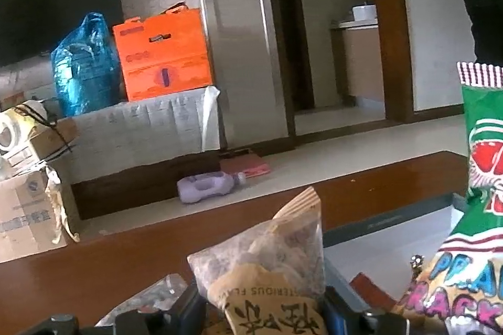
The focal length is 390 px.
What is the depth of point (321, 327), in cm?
12.0
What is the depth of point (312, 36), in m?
3.586
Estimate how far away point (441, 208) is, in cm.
38.3
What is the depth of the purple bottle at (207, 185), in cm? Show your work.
True size: about 34.0 cm
Edges: (179, 193), (245, 176)
Size in the image = sqrt((245 - 179)^2 + (193 - 176)^2) = 68 px
Distance = focal length * true size / size in the image = 390 * 34.0 / 68 = 195.0 cm
